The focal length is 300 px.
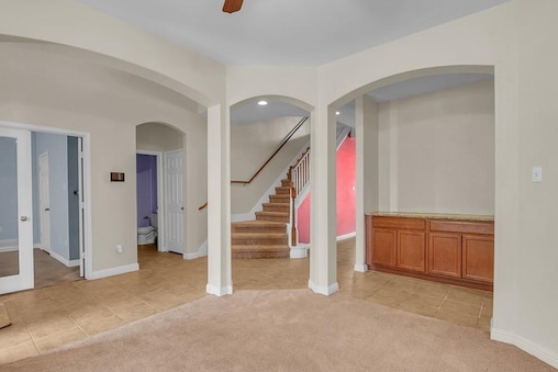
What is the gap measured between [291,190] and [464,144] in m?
2.82

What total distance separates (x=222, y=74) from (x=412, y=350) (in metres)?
3.41

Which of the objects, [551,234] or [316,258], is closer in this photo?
[551,234]

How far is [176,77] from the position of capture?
10.3 feet

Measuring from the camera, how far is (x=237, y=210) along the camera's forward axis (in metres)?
6.75

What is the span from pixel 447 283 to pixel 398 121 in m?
2.60

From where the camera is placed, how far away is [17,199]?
3.47 m

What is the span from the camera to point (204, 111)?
18.5ft

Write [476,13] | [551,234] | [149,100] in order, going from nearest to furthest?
[551,234]
[476,13]
[149,100]

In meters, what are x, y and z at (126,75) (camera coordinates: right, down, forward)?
(-2.32, -1.67, 4.45)

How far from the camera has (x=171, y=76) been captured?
3095 millimetres

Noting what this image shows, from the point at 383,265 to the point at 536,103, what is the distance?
114 inches

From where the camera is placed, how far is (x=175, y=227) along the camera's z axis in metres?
5.91

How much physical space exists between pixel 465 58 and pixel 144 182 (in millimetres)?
7284

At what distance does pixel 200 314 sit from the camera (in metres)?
2.95

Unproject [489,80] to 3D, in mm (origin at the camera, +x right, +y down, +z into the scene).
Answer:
(2806, -1408, 4467)

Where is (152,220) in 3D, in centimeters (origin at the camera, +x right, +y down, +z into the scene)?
(-322, 87, 729)

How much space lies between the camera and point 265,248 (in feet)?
18.5

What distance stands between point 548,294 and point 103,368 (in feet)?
10.7

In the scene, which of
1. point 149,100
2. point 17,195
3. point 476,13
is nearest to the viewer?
point 476,13

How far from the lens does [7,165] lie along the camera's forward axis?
340cm

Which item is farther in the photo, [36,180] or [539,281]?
[36,180]

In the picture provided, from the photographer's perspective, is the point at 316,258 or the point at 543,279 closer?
the point at 543,279
